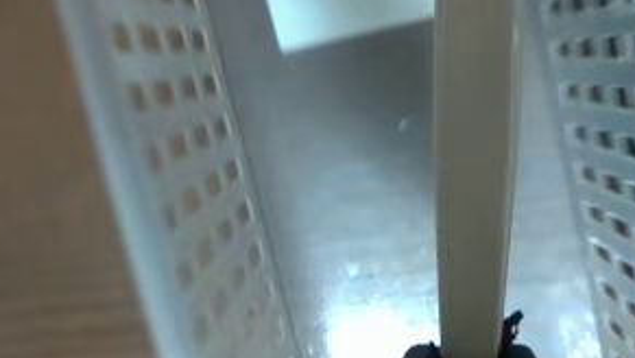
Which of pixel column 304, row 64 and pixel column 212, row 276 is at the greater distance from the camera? Pixel column 304, row 64.
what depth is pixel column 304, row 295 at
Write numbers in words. Twenty-four centimetres.
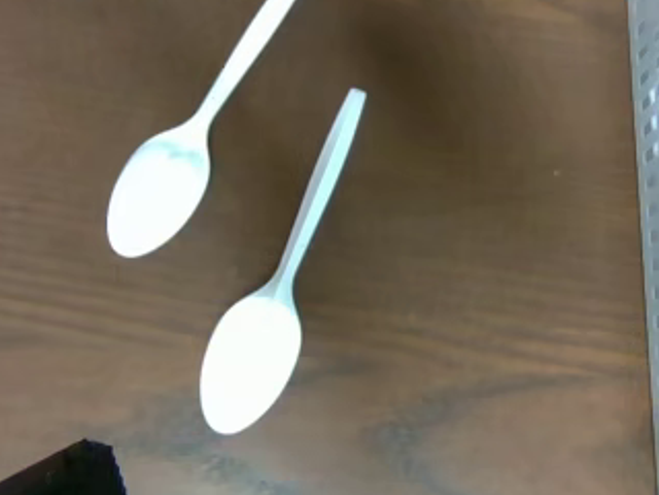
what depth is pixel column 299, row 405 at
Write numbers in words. Thirty centimetres.
